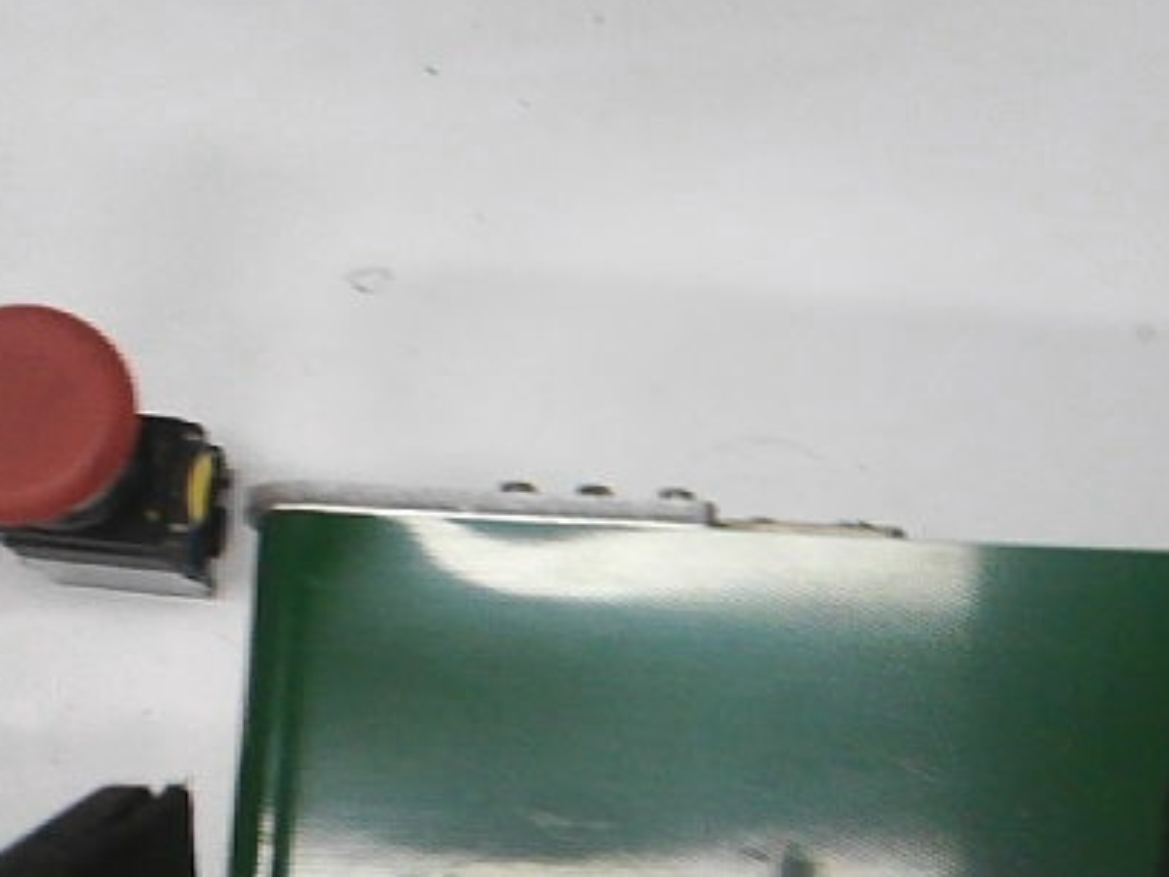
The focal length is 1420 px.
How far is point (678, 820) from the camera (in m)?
0.23
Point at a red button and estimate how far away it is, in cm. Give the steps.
Pixel: (21, 421)
Endpoints: (5, 307), (32, 522)
Span in the image = √((32 - 5)² + (522 - 307)²) = 217 px
True span ≈ 3.7 cm
Depth = focal length · true span / span in the image = 1420 · 3.7 / 217 = 24.2 cm
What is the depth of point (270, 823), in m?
0.23
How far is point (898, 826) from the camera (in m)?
0.23
